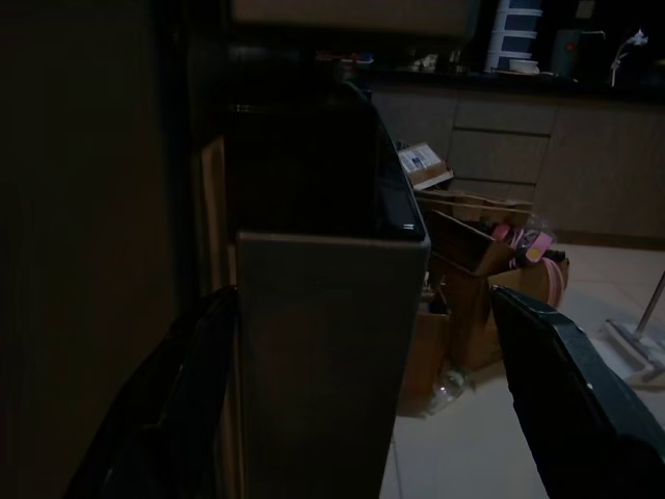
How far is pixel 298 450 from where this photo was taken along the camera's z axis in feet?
0.44

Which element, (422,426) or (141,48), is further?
(422,426)

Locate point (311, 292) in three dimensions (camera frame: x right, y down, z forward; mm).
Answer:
(-7, 11, 106)

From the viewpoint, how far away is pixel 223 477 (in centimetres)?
13.8

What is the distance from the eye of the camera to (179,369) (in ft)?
0.25

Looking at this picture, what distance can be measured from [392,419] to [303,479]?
0.04 m

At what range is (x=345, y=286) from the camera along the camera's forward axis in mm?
106

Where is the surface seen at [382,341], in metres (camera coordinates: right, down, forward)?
(0.012, 0.025, 0.114)

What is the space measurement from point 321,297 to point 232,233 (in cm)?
2.8

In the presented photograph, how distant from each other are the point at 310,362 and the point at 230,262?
35 mm

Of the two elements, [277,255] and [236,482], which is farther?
[236,482]

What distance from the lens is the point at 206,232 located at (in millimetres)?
108

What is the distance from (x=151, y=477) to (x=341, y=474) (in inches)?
3.50

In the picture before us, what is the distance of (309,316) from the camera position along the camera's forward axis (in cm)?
11.0

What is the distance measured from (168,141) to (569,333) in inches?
3.78

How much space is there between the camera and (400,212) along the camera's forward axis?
105 millimetres

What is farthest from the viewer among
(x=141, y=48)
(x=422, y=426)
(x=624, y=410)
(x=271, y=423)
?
(x=422, y=426)

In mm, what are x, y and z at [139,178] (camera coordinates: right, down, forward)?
(-48, -17, 102)

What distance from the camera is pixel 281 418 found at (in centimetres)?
11.9

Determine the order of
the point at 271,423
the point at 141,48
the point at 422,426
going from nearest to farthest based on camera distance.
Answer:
the point at 141,48
the point at 271,423
the point at 422,426

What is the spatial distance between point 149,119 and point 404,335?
8.3 centimetres

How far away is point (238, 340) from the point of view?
0.372 ft
